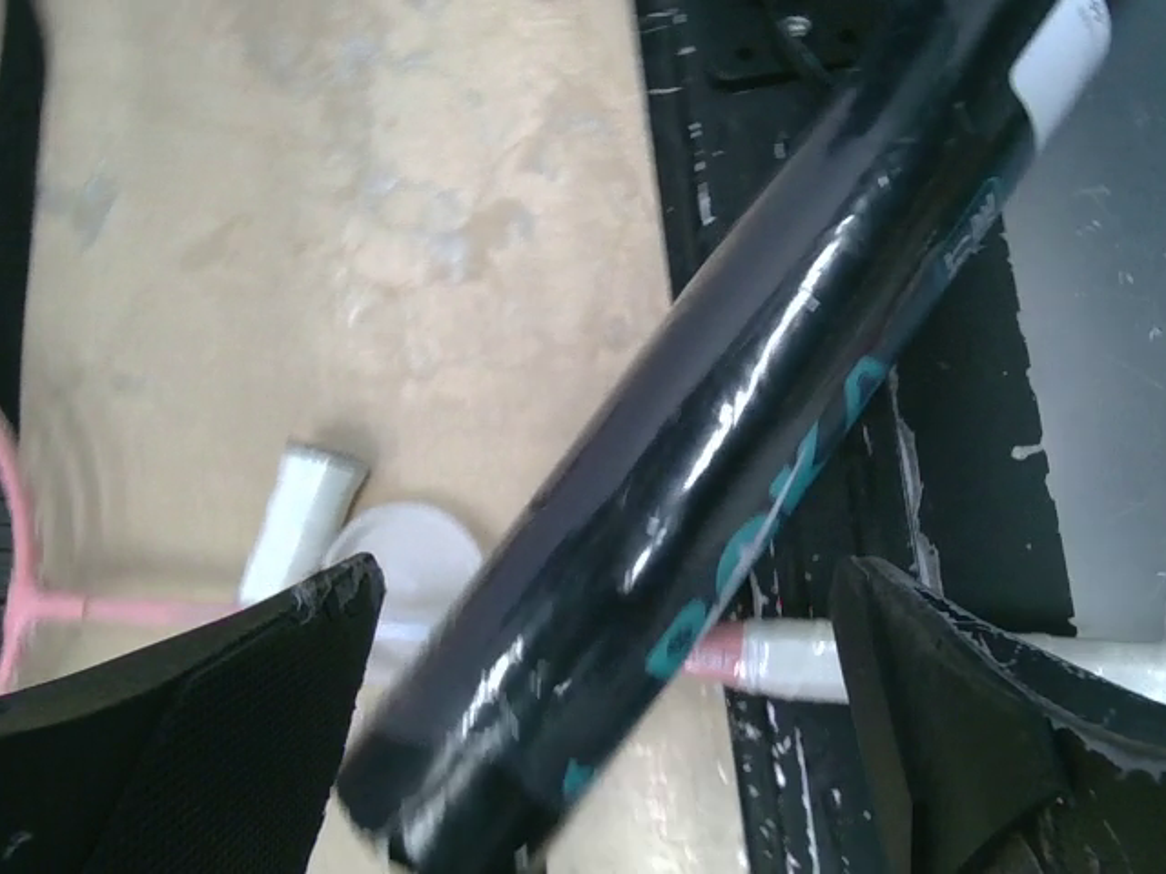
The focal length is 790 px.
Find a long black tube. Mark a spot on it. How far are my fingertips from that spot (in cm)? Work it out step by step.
Where the fingertips would meet: at (622, 577), depth ≈ 14.8 cm
Long black tube: at (611, 574), depth ≈ 20.8 cm
Ahead = object depth − fingertip depth = 20.8 − 14.8 = 6.0 cm
Right of the fingertips ≈ -0.6 cm
Down from the fingertips ≈ 1.0 cm
Straight-line distance = √(ahead² + right² + down²) = √(6.0² + (-0.6)² + 1.0²) = 6.1 cm
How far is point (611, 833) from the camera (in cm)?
28.4
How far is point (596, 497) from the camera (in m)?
0.213
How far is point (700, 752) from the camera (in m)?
0.286
